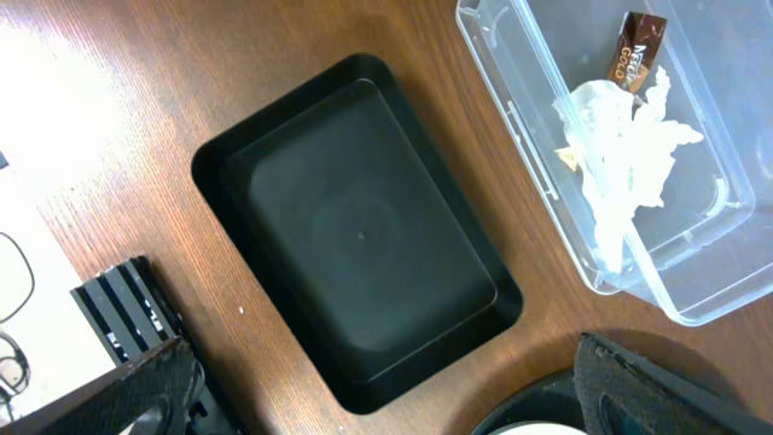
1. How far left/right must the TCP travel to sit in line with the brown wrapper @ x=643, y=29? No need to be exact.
right by 23 cm
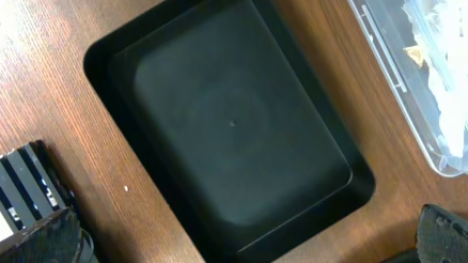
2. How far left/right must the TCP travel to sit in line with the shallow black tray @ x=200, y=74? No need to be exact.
left by 6 cm
